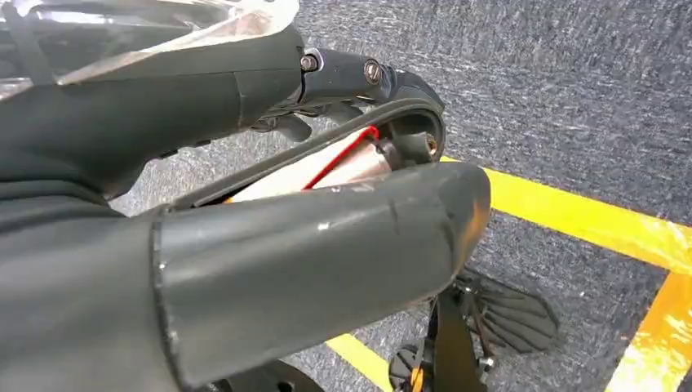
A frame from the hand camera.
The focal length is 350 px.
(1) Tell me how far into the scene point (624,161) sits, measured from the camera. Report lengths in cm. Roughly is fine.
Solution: about 42 cm
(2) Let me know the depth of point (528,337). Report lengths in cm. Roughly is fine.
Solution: about 47 cm
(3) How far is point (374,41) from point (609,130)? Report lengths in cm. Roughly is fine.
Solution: about 38 cm
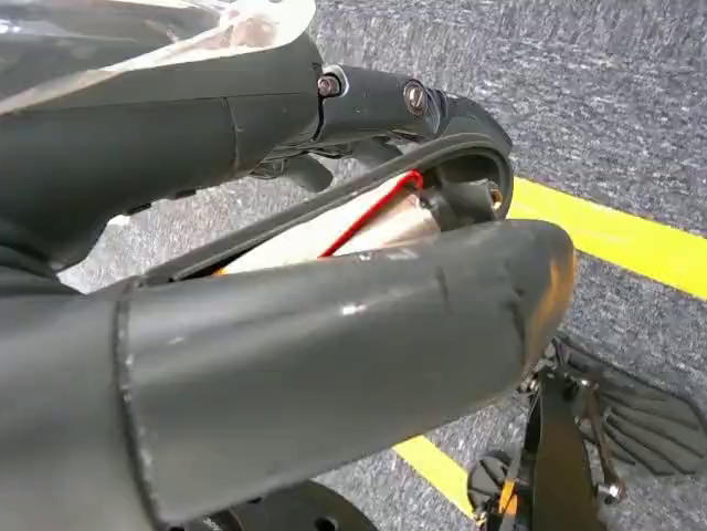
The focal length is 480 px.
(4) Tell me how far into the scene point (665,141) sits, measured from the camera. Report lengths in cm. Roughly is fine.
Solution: about 43 cm
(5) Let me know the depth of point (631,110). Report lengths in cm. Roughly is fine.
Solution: about 45 cm
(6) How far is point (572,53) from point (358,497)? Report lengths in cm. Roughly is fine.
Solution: about 68 cm
